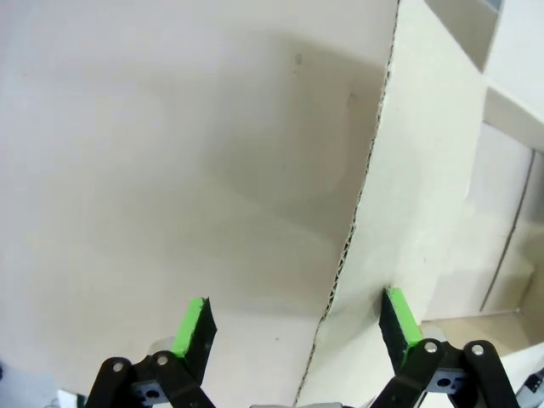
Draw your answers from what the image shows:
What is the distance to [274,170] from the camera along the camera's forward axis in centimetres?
26.0

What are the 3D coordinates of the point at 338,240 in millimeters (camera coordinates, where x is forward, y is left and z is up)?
(288, -64, -31)

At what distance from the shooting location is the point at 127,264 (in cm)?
26.2

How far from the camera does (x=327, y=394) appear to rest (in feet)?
0.492

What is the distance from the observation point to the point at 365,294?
0.134m

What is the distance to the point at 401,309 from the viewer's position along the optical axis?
11.7 cm

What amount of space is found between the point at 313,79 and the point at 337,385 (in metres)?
0.227

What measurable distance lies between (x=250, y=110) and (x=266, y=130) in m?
0.021

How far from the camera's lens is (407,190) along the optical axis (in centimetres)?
12.7

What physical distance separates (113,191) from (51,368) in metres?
0.265

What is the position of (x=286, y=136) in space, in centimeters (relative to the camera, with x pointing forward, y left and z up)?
(25.3, -1.3, 6.0)

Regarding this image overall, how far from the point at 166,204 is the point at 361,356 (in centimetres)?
19.3

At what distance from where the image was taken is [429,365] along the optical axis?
80mm

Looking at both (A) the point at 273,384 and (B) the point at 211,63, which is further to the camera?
(A) the point at 273,384

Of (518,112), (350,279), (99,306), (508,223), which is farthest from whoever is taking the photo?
(508,223)

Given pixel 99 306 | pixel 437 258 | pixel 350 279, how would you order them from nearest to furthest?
pixel 350 279 → pixel 437 258 → pixel 99 306

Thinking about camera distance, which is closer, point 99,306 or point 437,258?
point 437,258

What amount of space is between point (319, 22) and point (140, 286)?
0.289m

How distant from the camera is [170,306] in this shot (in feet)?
0.921

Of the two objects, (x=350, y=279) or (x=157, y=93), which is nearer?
(x=350, y=279)

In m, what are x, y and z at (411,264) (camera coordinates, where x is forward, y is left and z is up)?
(0.144, -0.071, -0.028)

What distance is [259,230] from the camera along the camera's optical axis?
27.3 centimetres

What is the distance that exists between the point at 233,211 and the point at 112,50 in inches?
6.92
